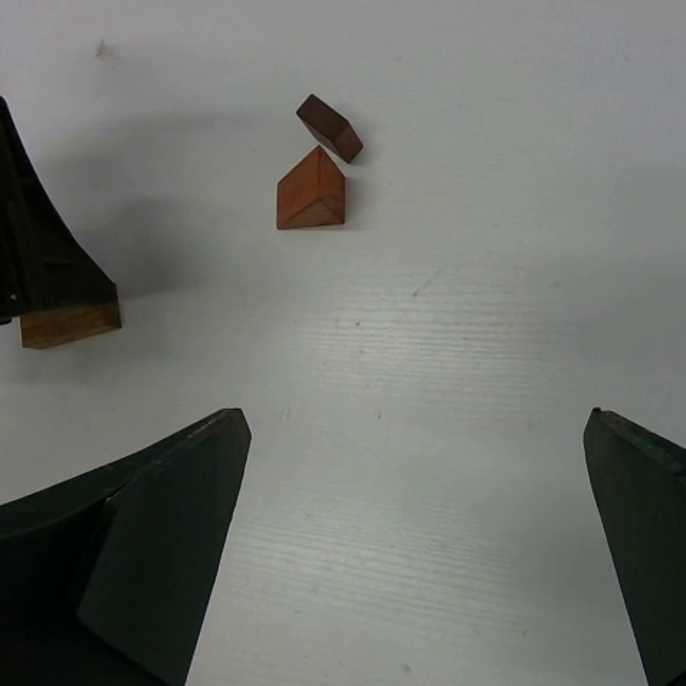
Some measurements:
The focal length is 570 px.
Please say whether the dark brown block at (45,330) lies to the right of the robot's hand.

no

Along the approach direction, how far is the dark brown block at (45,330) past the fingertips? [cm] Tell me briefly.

14.4 centimetres along the approach axis.

